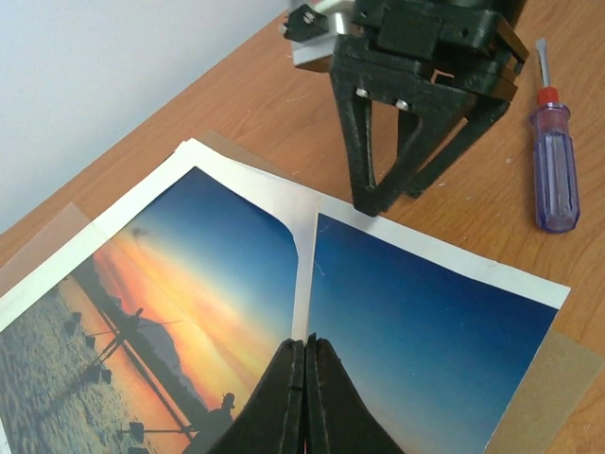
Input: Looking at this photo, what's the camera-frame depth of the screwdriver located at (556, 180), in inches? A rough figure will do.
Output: Roughly 9 inches.
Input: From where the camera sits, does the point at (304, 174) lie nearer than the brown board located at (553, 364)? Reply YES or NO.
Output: NO.
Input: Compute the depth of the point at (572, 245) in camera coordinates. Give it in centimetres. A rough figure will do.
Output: Roughly 21 centimetres.
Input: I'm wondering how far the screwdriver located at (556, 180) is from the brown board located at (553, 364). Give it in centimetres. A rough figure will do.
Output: Roughly 11 centimetres.
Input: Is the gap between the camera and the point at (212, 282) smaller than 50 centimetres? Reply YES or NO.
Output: YES.
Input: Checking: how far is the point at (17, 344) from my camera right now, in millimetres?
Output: Roughly 333 millimetres.
